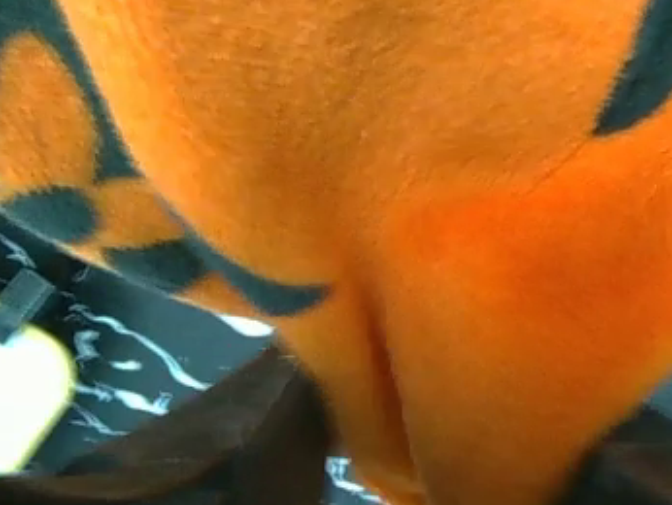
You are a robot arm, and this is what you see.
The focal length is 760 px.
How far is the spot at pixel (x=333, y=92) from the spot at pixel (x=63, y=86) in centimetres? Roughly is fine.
3 centimetres
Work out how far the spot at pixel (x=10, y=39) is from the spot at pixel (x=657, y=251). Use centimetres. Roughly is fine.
7 centimetres
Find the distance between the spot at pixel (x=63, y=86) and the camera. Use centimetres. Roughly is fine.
8 centimetres
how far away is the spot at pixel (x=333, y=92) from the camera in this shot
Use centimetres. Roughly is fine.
8 centimetres
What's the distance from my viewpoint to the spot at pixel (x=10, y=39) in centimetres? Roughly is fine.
8 centimetres
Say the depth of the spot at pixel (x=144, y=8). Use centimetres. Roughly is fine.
7 centimetres
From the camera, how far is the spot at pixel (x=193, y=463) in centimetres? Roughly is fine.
8 centimetres
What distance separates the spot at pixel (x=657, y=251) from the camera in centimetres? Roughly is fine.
8 centimetres
